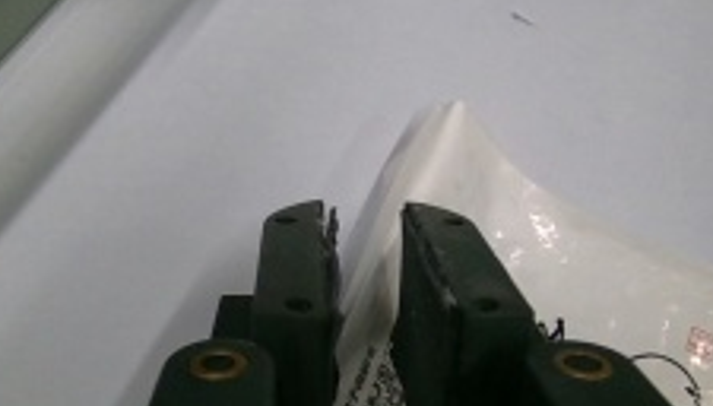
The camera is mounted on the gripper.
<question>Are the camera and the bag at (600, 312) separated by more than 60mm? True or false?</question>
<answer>True.</answer>
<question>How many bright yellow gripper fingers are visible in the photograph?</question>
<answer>Two, but they are black, not yellow.</answer>
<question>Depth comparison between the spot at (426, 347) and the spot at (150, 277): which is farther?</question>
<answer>The spot at (150, 277).</answer>
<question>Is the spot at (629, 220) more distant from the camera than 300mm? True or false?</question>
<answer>False.</answer>
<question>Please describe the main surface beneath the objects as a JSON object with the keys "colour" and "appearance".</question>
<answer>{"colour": "white", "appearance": "plain and smooth"}</answer>
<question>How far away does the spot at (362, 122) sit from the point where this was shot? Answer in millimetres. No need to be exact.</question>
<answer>136mm.</answer>
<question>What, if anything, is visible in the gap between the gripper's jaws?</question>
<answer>Part of a glossy, whitish packet.</answer>
